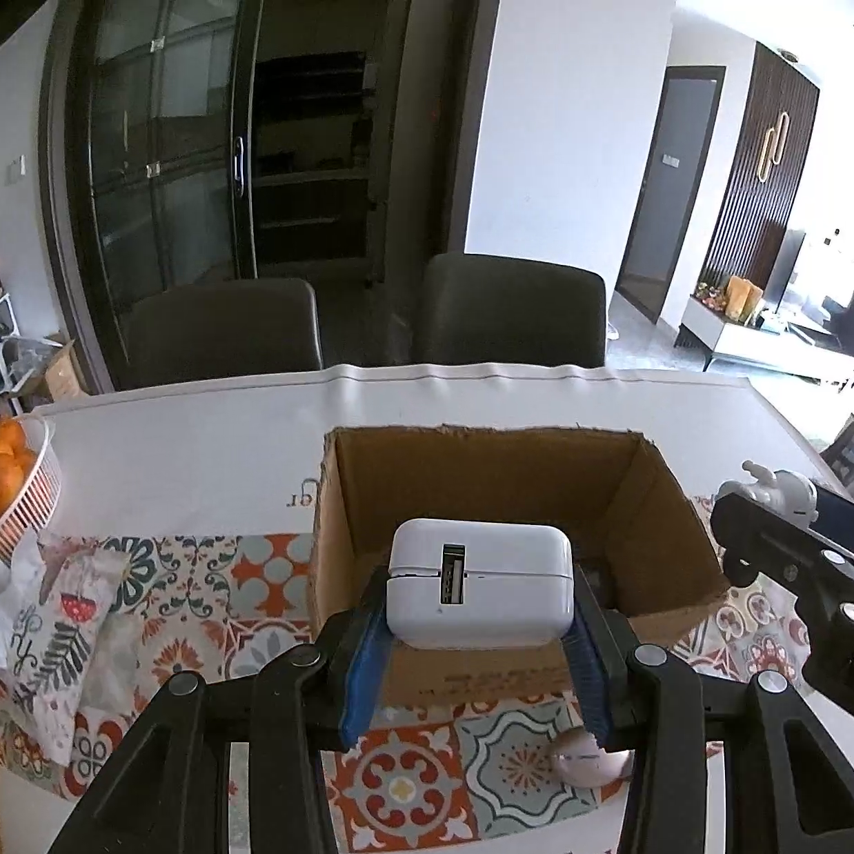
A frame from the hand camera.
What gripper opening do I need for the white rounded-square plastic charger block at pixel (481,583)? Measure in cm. Maybe 3 centimeters.
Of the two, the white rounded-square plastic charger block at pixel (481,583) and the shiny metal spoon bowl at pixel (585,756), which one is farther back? I think the shiny metal spoon bowl.
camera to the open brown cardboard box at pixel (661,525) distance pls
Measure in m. Maybe 0.29 meters.
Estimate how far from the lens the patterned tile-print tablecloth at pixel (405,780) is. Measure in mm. About 245 millimeters from the camera.
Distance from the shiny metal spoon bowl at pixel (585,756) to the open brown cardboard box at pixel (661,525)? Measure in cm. Close to 18 centimeters.
